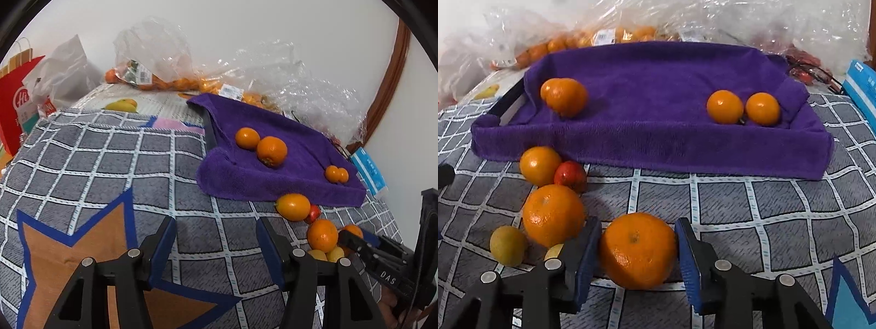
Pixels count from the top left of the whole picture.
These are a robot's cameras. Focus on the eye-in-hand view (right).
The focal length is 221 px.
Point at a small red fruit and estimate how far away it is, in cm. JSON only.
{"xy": [570, 175], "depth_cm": 14.8}
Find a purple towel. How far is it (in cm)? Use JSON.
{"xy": [652, 123], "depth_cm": 14.6}
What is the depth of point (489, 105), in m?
0.291
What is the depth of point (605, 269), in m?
0.098
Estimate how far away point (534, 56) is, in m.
0.385
